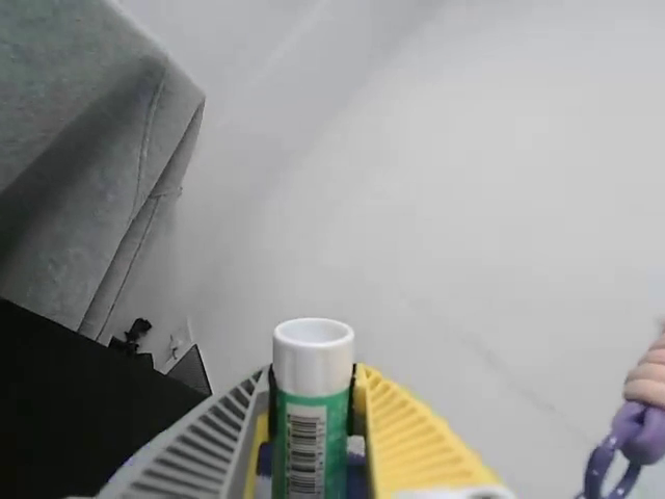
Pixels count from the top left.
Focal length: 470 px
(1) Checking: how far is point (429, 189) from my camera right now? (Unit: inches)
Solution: Point (429, 189) sits about 41.8in away.
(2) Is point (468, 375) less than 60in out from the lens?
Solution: yes
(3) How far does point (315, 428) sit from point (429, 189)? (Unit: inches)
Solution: approx 38.9in
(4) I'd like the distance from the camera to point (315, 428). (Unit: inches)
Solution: About 4.7in.
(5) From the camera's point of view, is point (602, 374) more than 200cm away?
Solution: no
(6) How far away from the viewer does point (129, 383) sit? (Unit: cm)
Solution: It's roughly 37.4cm from the lens.
